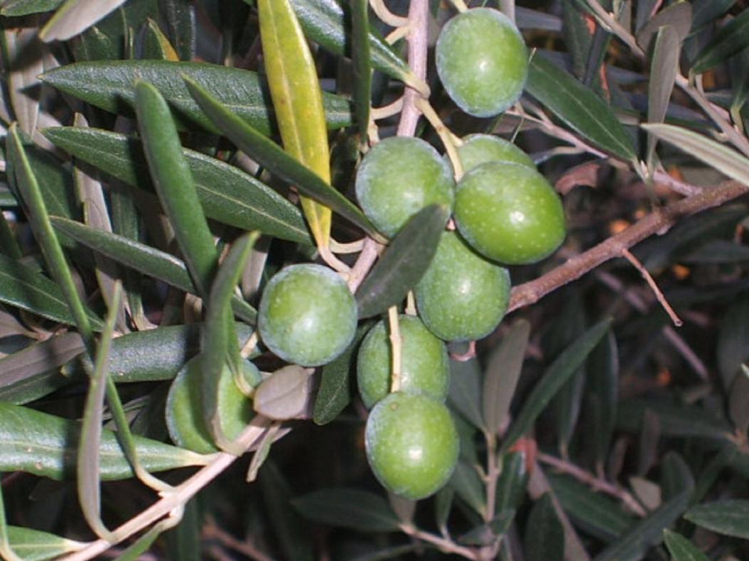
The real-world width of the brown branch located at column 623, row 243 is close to 0.4 centimeters.
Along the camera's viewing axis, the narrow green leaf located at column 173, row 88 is 26.7 centimeters out.
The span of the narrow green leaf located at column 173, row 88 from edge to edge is 1.2 centimeters.
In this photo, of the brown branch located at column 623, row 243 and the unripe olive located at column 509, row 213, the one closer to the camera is the unripe olive.
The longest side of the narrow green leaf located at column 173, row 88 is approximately 5.8 centimeters.
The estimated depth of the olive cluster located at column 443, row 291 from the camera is 26.0 centimeters.
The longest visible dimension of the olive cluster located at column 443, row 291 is 9.4 centimeters.
